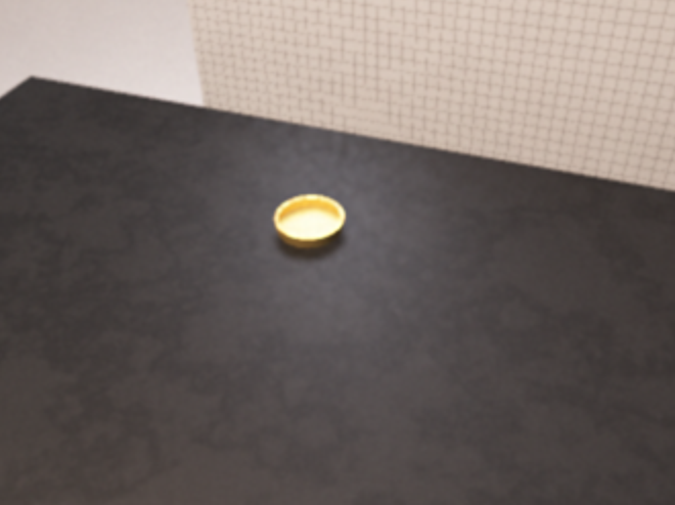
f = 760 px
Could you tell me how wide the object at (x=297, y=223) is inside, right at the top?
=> roughly 5 centimetres
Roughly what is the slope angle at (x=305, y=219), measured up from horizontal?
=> roughly 0 deg
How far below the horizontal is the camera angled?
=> roughly 41 deg
